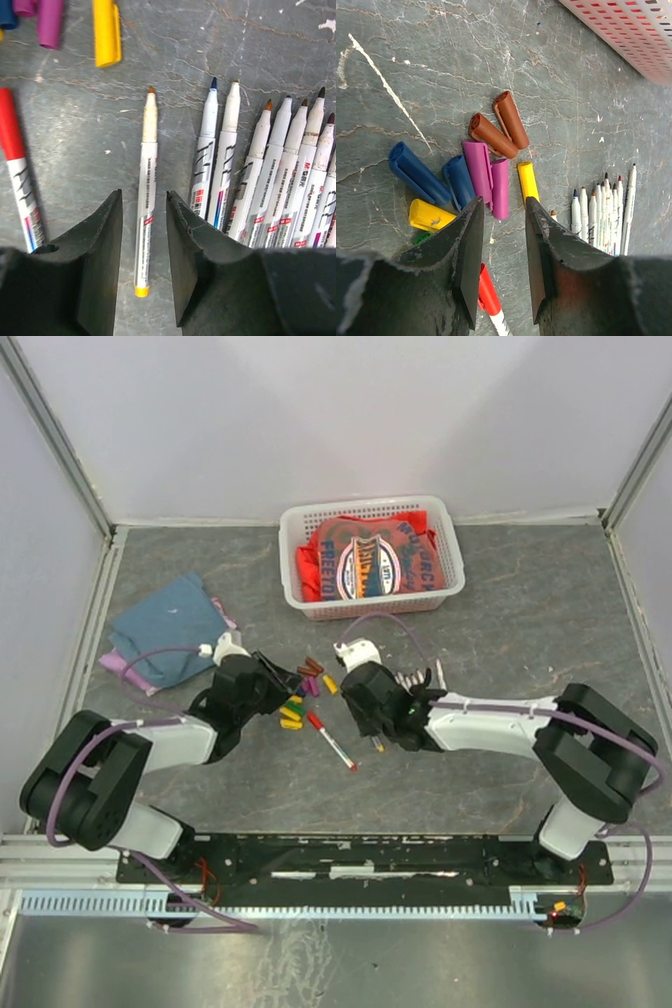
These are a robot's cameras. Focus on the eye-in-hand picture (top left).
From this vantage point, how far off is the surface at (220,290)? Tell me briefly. Roughly 53 mm from the viewpoint.
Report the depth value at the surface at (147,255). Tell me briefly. Close to 170 mm.
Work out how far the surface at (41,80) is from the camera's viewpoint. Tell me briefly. Around 159 mm.
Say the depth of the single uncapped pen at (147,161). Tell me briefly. 160 mm, roughly.
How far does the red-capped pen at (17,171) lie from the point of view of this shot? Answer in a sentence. The depth is 157 mm.
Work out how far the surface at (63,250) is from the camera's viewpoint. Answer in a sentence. It's about 70 mm away.
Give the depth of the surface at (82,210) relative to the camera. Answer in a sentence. I'd estimate 172 mm.
